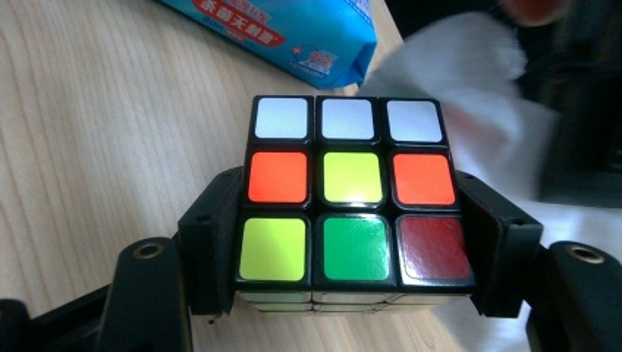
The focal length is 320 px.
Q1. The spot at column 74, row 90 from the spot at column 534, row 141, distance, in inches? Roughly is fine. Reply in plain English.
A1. Taking depth into account, the spot at column 74, row 90 and the spot at column 534, row 141 are 7 in apart.

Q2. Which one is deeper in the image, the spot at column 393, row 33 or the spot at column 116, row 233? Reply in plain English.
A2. Checking the spot at column 116, row 233 against the spot at column 393, row 33, the farther from the camera turns out to be the spot at column 393, row 33.

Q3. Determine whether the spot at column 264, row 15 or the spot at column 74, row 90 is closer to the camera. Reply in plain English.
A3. In this photo, of the spot at column 264, row 15 and the spot at column 74, row 90, the one closer to the camera is the spot at column 74, row 90.

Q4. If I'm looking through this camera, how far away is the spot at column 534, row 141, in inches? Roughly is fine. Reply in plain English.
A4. Measured from the camera, the spot at column 534, row 141 is 4 in away.

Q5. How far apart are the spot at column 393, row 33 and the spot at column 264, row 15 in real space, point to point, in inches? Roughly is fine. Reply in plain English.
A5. In the real scene, the spot at column 393, row 33 and the spot at column 264, row 15 are separated by 14 in, point to point.

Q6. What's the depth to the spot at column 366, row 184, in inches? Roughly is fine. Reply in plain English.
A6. The spot at column 366, row 184 has a depth from the camera of 3 in.

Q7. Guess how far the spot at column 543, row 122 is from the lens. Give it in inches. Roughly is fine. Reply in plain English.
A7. Looking through the camera, the spot at column 543, row 122 is about 4 in away.

